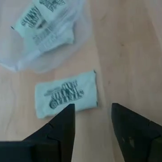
**Question:** Could you estimate how far the flat green-white paper Truvia sachet at column 65, row 94 is from the camera?
1) 33.2 cm
2) 20.6 cm
3) 53.3 cm
4) 12.8 cm
**Answer:** 4

**Question:** Could you estimate how far the point at column 65, row 56 is from the camera?
1) 14.3 cm
2) 23.6 cm
**Answer:** 1

**Question:** Could you estimate how far the point at column 48, row 16 is from the camera?
1) 4.4 cm
2) 30.4 cm
3) 8.4 cm
4) 16.0 cm
**Answer:** 4

**Question:** Could you estimate how far the point at column 90, row 125 is from the camera?
1) 6.0 cm
2) 11.4 cm
**Answer:** 2

**Question:** Could you estimate how far the point at column 141, row 52 is from the camera?
1) 2.4 cm
2) 11.3 cm
3) 5.2 cm
**Answer:** 2

**Question:** Could you estimate how far the point at column 160, row 128 is from the camera?
1) 13.6 cm
2) 6.6 cm
**Answer:** 2

